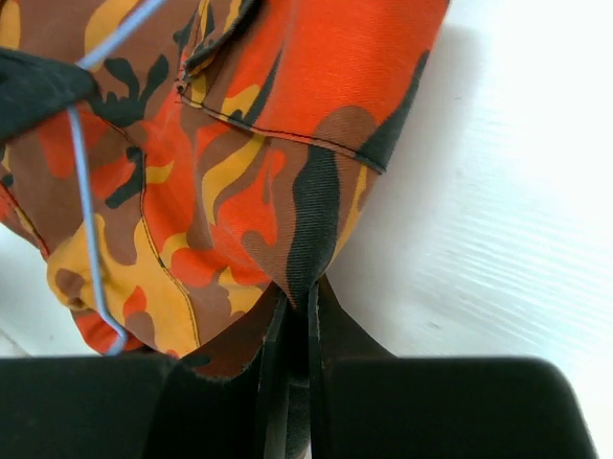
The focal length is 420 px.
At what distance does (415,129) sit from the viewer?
21.0 centimetres

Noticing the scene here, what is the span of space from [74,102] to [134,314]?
0.12 m

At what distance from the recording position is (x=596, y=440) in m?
0.17

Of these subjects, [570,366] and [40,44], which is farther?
[40,44]

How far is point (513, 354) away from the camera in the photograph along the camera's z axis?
0.623 feet

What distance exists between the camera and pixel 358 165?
0.403ft

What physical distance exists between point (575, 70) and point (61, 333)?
38.3 cm

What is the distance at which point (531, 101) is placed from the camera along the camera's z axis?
18.6cm

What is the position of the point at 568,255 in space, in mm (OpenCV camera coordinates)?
(117, 12, 180)

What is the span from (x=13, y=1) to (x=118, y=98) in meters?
0.11

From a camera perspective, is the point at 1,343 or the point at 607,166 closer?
the point at 607,166

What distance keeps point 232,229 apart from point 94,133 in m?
0.18

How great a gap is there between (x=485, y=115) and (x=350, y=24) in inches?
4.23

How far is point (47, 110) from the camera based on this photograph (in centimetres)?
20.2

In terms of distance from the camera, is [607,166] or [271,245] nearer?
[271,245]

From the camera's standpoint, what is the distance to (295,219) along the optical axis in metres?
0.12

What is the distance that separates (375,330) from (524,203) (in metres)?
0.10

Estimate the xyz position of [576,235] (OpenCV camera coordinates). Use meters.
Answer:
(0.120, 0.003, 0.179)

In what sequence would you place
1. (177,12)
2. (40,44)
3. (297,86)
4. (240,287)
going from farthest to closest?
(40,44), (177,12), (240,287), (297,86)

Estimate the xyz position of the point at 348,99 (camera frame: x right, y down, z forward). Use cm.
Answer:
(1.2, -3.7, 11.7)

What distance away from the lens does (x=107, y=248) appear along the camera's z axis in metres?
0.25

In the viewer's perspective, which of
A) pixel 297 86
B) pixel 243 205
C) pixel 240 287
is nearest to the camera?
pixel 297 86

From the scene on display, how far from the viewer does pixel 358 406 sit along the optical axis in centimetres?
3.1
